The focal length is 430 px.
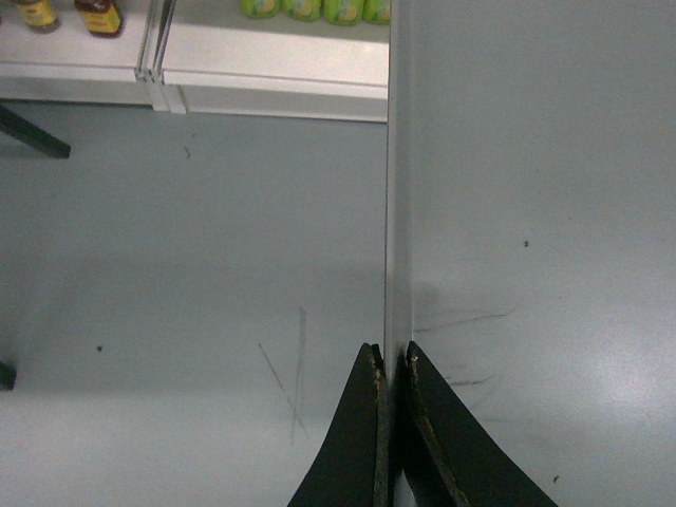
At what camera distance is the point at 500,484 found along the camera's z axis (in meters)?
0.061

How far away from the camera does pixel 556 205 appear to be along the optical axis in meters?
0.121

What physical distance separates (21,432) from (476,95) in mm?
1056

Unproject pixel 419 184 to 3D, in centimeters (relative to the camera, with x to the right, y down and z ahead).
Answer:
(2.0, -2.1, 11.9)

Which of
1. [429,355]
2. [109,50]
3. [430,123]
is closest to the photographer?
[429,355]

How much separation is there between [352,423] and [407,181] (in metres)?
0.068

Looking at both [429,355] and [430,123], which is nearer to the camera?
[429,355]

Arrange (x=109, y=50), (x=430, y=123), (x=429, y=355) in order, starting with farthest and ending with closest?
(x=109, y=50) → (x=430, y=123) → (x=429, y=355)

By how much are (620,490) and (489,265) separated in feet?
0.204

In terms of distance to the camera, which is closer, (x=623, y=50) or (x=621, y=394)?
(x=621, y=394)

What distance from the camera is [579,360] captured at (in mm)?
109

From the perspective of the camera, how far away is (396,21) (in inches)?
4.72

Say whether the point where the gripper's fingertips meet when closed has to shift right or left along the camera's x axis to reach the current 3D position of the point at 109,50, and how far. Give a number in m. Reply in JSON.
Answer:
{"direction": "left", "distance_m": 0.524}

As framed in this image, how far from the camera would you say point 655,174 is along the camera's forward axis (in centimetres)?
12.6

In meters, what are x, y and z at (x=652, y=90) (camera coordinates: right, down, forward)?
(0.095, -0.053, 0.133)

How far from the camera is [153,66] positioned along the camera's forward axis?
0.922 m

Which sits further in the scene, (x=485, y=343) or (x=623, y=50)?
(x=623, y=50)

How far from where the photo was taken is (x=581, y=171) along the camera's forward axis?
0.124 m

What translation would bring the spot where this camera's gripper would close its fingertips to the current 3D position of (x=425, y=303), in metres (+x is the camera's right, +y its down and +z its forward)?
(0.011, -0.012, 0.008)

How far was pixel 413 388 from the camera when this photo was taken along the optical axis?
0.081 metres

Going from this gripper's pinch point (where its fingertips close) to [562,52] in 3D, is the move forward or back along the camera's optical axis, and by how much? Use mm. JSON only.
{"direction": "forward", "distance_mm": 33}

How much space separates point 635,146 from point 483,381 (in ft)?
0.286

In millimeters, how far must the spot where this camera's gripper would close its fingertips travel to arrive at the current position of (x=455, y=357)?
17

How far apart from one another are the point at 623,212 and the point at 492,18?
72 mm

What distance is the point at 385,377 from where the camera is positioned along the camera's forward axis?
3.34 inches

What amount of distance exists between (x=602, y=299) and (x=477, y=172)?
4.8 centimetres

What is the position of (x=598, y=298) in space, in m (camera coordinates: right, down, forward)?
(0.067, 0.010, 0.113)
